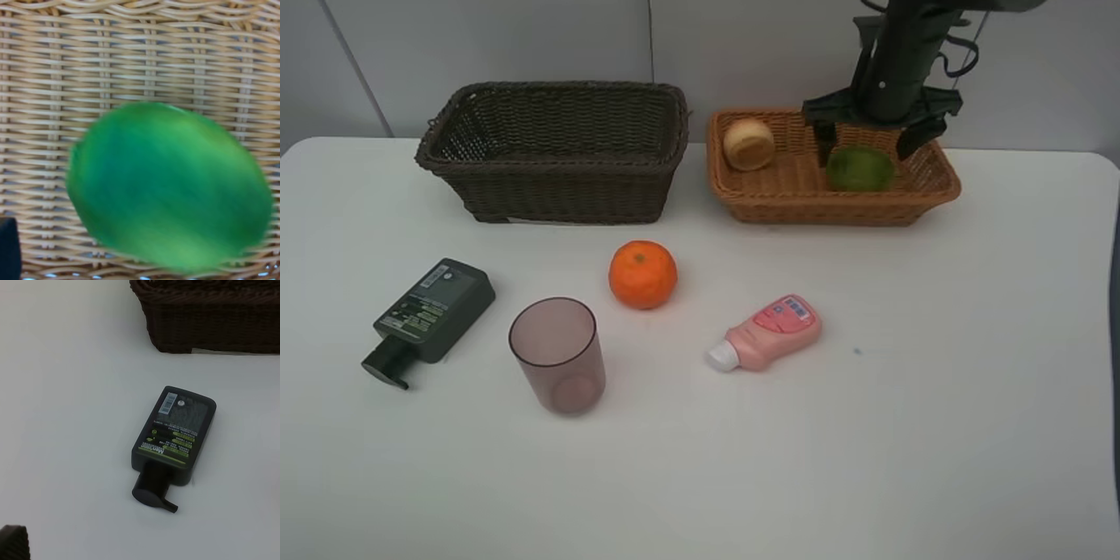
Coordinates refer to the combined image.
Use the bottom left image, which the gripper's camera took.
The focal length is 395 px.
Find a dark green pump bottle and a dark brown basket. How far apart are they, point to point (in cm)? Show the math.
Dark green pump bottle: pixel (174, 437), depth ~ 41.6 cm
Dark brown basket: pixel (243, 326), depth ~ 49.1 cm
Difference across the image ~ 16.4 cm
Depth difference = 49.1 - 41.6 = 7.5 cm
Total distance = sqrt(difference across the image**2 + depth difference**2) = sqrt(16.4**2 + 7.5**2) = 18.0 cm
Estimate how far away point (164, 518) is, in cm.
40.0
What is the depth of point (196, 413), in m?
0.435
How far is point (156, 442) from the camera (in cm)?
40.9
